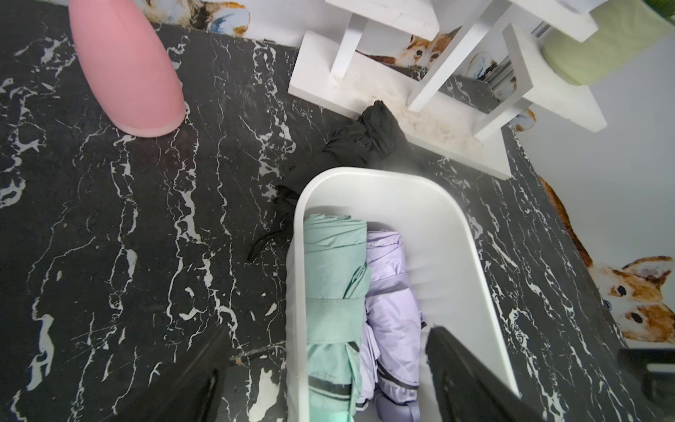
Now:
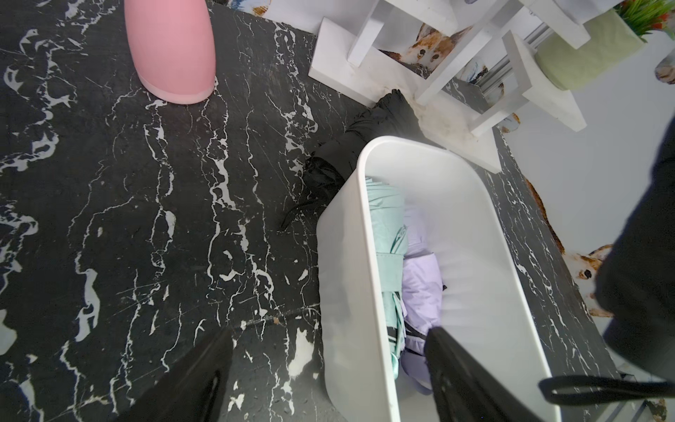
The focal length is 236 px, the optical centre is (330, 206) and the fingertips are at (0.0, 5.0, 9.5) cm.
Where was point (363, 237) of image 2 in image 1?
[298, 288]
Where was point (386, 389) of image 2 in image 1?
out of view
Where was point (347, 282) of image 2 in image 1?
[297, 329]
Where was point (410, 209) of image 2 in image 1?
[384, 238]
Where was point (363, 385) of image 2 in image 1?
out of view
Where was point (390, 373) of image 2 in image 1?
out of view
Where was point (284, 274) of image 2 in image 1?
[249, 309]
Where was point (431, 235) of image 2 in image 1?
[411, 264]
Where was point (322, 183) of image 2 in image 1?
[288, 212]
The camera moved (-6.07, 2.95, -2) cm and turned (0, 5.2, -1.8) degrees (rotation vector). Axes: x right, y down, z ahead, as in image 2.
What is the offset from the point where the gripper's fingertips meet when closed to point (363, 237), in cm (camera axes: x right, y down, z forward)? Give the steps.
Match in image 1: (298, 288)
Lens distortion: small
Corrected for the turn = (298, 288) rotated by (0, -5.2, 1.8) degrees = (273, 288)
Shift in x = 273 - 363 = -90 px
Pixels from centre = 273 - 330 = -57 px
Depth = (focal length × move right - pixels from centre × move ahead) / shift = (236 × (-6.07) - (-57) × (-2)) / (-90) = (-1432.52 - 114) / (-90) = -1546.52 / (-90) = 17.2 cm
Right of the camera = (x - centre x) × depth / focal length = (363 - 330) × 17.2 / 236 = 2.4 cm
Down from the camera = (y - centre y) × depth / focal length = (237 - 206) × 17.2 / 236 = 2.3 cm
From the fingertips = (right, down, depth) - fingertips = (2.4, 2.3, 17.2) - (0.0, 5.0, 9.5) = (2.4, -2.7, 7.7) cm
Would the fingertips close on that exact spot? no
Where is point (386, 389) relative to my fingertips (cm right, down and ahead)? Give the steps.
Match in image 1: out of view, so can't triangulate
Depth by eye ≈ 14.7 cm
Right of the camera ≈ 3.5 cm
Down from the camera ≈ 10.7 cm
From the fingertips = (right, down, depth) - fingertips = (3.5, 10.7, 14.7) - (0.0, 5.0, 9.5) = (3.5, 5.7, 5.2) cm
Would the fingertips close on that exact spot? no
